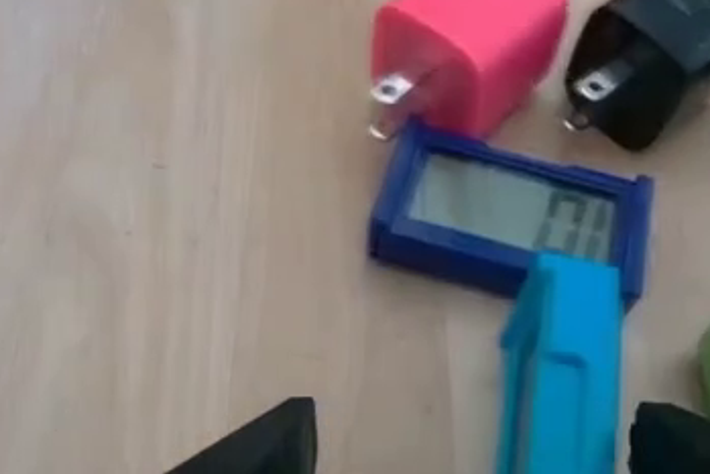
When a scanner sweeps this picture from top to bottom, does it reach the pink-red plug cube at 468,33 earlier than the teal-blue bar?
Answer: Yes
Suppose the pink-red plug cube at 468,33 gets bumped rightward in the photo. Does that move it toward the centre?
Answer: No
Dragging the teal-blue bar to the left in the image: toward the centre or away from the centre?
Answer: Toward the centre
